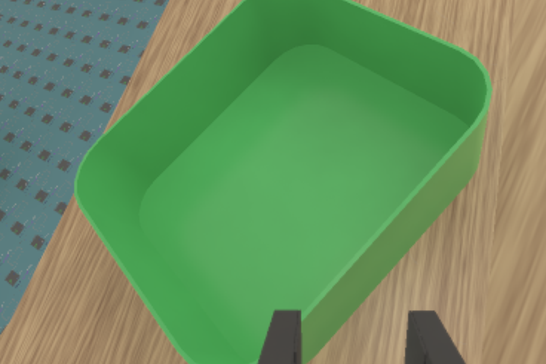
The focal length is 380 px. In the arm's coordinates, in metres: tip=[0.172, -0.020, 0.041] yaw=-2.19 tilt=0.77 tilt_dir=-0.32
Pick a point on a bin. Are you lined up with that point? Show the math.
Bin: at (282, 169)
Going straight down, the gripper lands at: (391, 354)
Offset right in the image ~ -0.074 m
Offset up in the image ~ 0.133 m
Image right, in the arm's axes = (cos(yaw), sin(yaw)) = (cos(-2.19), sin(-2.19)) = (-0.580, -0.814)
Image up, in the arm's axes = (-sin(yaw), cos(yaw)) = (0.814, -0.580)
Move = offset right * image right + offset up * image up = -0.074 * (-0.580, -0.814) + 0.133 * (0.814, -0.580) = (0.151, -0.017) m
New position = tip + move = (0.172, -0.020) + (0.151, -0.017) = (0.323, -0.037) m
Distance to move = sqrt(0.151**2 + (-0.017)**2) = 0.152 m
Lined up (within 0.02 m)? 0.152 >= 0.02, so no
